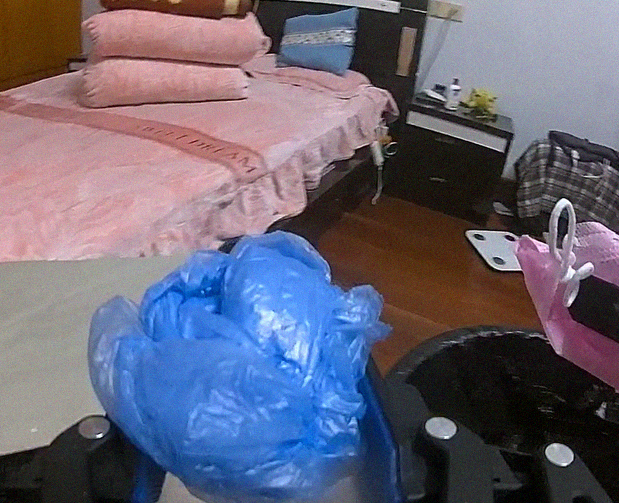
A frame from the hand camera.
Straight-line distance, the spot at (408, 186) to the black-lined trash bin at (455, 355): 5 feet.
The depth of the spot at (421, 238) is 5 feet.
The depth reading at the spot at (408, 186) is 6 feet.
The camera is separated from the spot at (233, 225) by 3 feet.
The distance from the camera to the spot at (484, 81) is 6 feet.
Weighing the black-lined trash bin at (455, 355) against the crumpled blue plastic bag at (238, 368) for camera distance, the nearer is the crumpled blue plastic bag.
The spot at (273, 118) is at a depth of 4 feet.
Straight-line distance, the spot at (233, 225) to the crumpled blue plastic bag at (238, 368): 3 feet.
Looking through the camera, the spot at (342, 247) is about 5 feet away.
